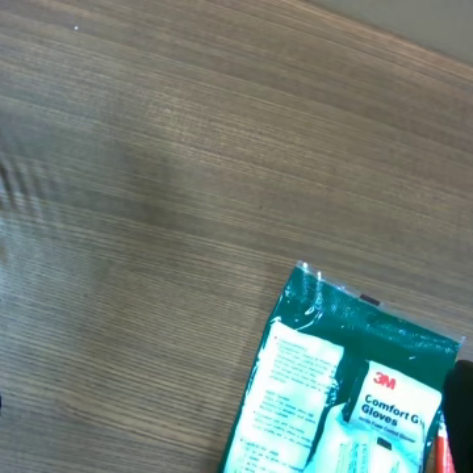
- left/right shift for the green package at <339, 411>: 7.8cm to the right
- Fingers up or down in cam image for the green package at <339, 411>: down
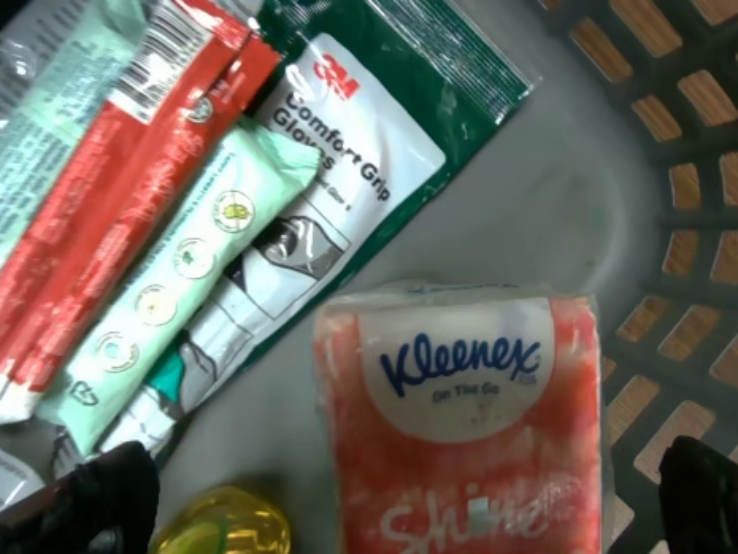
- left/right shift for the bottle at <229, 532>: 5.9cm to the left
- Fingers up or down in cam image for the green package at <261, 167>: up
